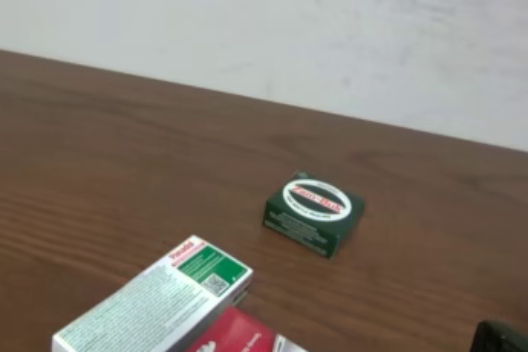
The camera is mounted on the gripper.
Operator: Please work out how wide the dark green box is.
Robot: About 6.5 centimetres across.
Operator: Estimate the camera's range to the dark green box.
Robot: I'd say 38.7 centimetres.
